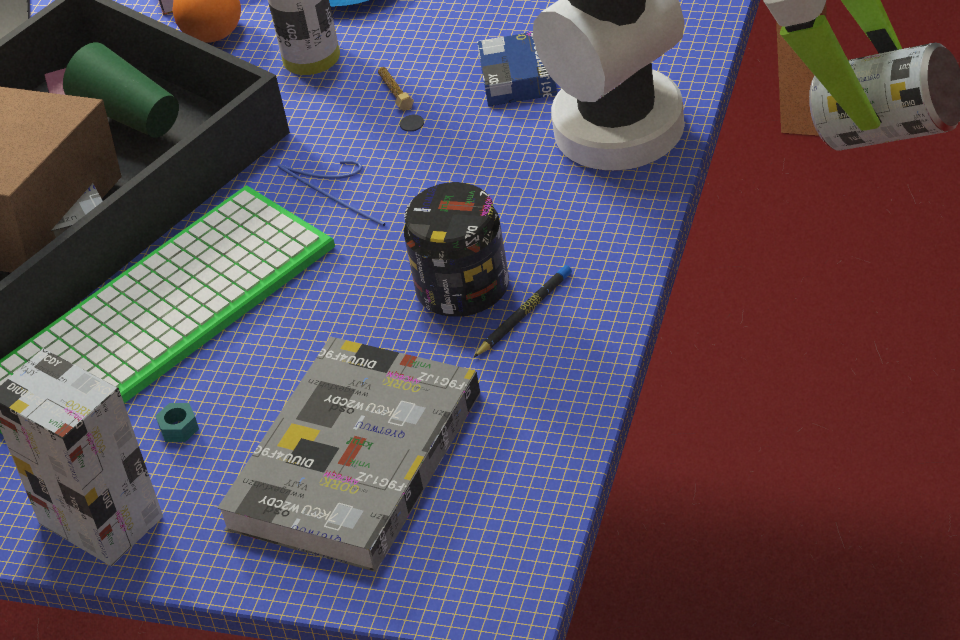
- Would you say the pen at column 524, row 309 is behind the surface at column 723, row 155, depth-wise, from the camera's view? Answer in JSON.
- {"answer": false}
- The can at column 896, row 97 further away than the bolt at column 396, row 90? Answer in JSON.
- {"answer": false}
- Camera-to-coin at column 411, row 123 range in feet? Answer in JSON.
- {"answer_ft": 7.4}
- distance from camera to the surface at column 864, row 50 in feet? Answer in JSON.
- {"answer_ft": 12.2}
